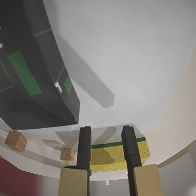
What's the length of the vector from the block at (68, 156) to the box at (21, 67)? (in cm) The segment joining the block at (68, 156) and the box at (21, 67) has a length of 17.1 centimeters.
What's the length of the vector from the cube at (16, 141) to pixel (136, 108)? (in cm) The segment joining the cube at (16, 141) and pixel (136, 108) has a length of 18.5 centimeters.
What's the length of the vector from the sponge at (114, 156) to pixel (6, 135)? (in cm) The segment joining the sponge at (114, 156) and pixel (6, 135) has a length of 21.4 centimeters.
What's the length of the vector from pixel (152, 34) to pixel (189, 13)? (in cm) The segment joining pixel (152, 34) and pixel (189, 13) has a length of 4.4 centimeters.
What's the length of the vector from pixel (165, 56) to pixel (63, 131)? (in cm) The segment joining pixel (165, 56) and pixel (63, 131) has a length of 14.9 centimeters.
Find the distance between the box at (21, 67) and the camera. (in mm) Measured from the camera, the box at (21, 67) is 54 millimeters away.
